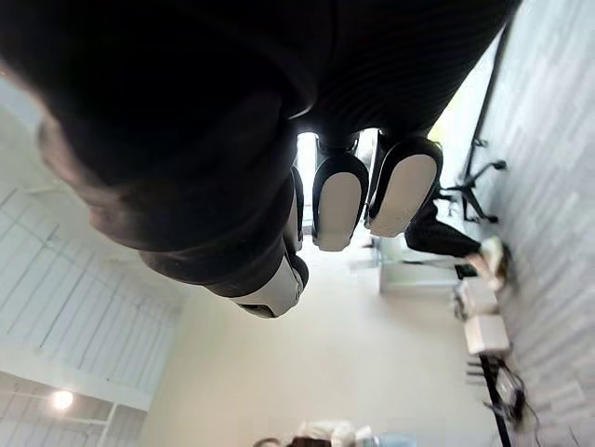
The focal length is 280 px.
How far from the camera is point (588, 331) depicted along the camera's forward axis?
1036mm

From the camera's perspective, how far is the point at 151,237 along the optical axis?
2.56 inches

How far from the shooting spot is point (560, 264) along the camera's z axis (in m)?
1.21

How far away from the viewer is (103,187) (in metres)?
0.06

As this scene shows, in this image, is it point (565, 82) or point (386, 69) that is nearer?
point (386, 69)

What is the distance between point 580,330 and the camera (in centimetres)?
107.8

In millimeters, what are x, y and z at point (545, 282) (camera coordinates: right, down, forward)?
(1202, 226, 1316)

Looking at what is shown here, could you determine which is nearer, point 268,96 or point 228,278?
point 268,96

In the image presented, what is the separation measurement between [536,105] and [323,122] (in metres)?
1.84

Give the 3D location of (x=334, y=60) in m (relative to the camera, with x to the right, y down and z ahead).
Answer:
(0.010, -0.038, 0.062)

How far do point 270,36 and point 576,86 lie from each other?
1.62 meters

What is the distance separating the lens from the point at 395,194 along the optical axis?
0.310 feet

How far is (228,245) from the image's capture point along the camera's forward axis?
0.227ft

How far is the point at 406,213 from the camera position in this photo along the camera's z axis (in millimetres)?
101

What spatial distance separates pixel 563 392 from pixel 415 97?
1723 millimetres

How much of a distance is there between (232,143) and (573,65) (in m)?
1.67

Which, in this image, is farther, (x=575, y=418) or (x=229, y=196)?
(x=575, y=418)

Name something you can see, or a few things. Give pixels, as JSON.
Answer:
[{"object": "seated person", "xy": [437, 234]}]
